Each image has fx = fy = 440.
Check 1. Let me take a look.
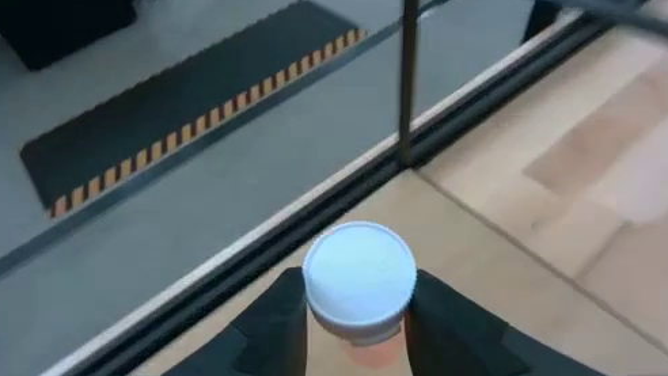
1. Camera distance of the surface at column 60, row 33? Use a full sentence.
In this image, the depth of the surface at column 60, row 33 is roughly 76.4 inches.
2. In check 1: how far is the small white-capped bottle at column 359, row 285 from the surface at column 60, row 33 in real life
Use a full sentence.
The vector from the surface at column 60, row 33 to the small white-capped bottle at column 359, row 285 has a length of 91.9 inches.
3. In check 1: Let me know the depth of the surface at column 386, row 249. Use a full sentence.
The camera sees the surface at column 386, row 249 at a depth of 3.8 inches.
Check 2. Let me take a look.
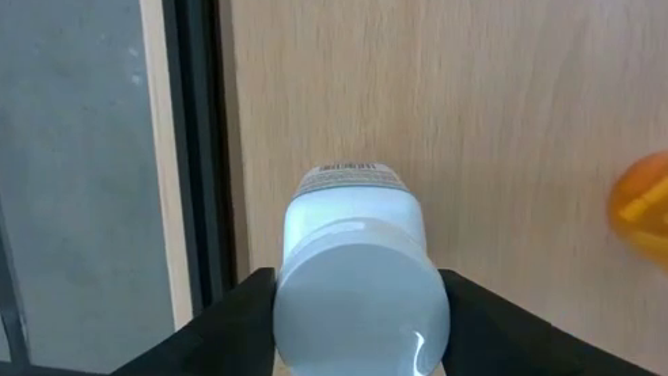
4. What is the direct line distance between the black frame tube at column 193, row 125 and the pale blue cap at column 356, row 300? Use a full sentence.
The actual distance between the black frame tube at column 193, row 125 and the pale blue cap at column 356, row 300 is close to 5.7 inches.
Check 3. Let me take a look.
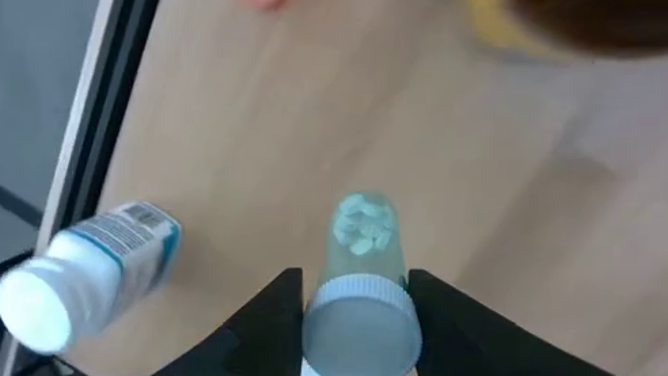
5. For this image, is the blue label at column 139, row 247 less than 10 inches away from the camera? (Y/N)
Y
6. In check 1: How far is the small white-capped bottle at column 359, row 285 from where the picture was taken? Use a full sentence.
Looking through the camera, the small white-capped bottle at column 359, row 285 is about 3.7 inches away.
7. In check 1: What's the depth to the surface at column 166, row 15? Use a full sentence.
Judging by eye, the surface at column 166, row 15 is 83.4 inches from the camera.
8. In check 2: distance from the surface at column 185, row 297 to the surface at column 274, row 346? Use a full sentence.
Taking depth into account, the surface at column 185, row 297 and the surface at column 274, row 346 are 6.2 inches apart.
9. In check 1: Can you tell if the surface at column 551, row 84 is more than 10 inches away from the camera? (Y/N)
Y
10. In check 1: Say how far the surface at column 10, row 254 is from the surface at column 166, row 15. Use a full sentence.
The straight-line distance between the surface at column 10, row 254 and the surface at column 166, row 15 is 52.7 inches.
